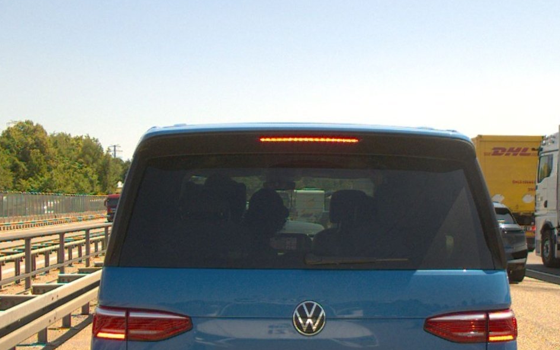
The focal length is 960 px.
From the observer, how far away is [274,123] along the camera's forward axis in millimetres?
4412

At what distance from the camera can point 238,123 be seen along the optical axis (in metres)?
4.37

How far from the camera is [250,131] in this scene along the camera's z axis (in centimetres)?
378

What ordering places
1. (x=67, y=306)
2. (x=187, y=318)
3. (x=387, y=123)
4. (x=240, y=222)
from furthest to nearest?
1. (x=67, y=306)
2. (x=387, y=123)
3. (x=240, y=222)
4. (x=187, y=318)

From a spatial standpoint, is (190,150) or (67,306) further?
(67,306)

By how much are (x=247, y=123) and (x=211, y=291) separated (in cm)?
84

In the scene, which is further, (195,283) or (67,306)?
(67,306)

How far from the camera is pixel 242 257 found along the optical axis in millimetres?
3801

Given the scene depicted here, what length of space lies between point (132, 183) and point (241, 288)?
2.07ft

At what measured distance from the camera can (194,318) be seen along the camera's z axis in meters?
3.68

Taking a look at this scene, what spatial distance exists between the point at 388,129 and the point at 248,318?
1.30 m

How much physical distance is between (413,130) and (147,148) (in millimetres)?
1081

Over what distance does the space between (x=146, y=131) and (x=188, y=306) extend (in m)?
0.70

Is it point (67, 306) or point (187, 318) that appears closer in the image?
point (187, 318)

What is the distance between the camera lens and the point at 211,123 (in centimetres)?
431

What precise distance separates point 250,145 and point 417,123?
2.59 feet

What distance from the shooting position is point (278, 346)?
3723 mm

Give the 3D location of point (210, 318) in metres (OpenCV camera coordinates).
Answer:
(-0.27, 0.53, 3.71)

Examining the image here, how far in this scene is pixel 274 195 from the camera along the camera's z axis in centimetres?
438

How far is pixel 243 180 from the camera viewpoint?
3884mm

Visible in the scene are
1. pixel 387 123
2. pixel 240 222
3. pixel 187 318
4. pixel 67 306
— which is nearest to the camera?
pixel 187 318

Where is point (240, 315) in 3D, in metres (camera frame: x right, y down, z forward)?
(-0.16, 0.52, 3.72)

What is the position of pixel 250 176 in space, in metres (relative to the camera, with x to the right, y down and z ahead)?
(-0.12, 0.01, 3.92)
